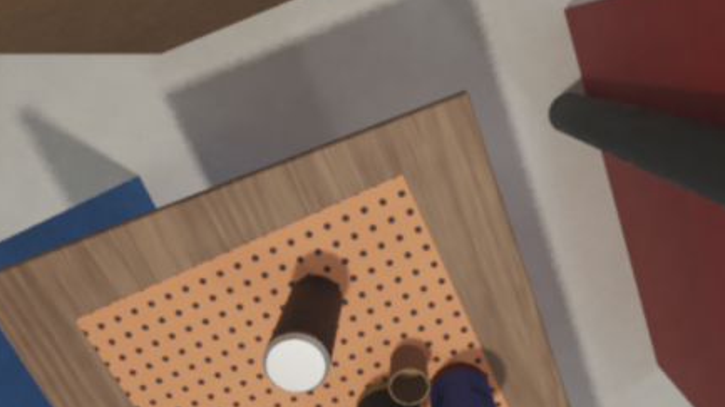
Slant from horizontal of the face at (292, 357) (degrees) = 0 deg
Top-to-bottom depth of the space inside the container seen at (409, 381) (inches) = 2 inches
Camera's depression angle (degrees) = 76 deg
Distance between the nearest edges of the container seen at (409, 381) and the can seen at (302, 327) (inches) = 3 inches
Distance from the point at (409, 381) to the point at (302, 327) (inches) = 7 inches
